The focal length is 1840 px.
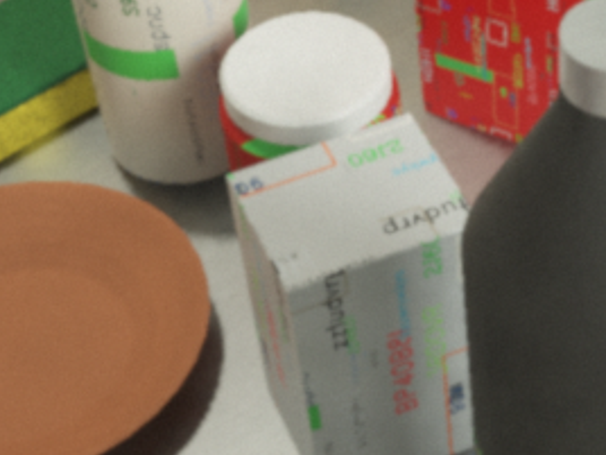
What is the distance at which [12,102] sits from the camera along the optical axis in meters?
0.895

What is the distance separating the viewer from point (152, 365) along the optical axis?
0.796 meters

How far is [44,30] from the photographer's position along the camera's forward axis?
0.930 metres

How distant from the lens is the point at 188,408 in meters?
0.792

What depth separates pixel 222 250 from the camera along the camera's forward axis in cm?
85.5

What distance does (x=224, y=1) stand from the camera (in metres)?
0.821

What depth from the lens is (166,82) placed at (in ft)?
2.735

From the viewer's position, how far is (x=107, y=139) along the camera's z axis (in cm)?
91.5

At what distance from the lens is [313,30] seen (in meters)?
0.799

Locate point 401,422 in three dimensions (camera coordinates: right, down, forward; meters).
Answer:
(0.039, 0.077, 0.731)
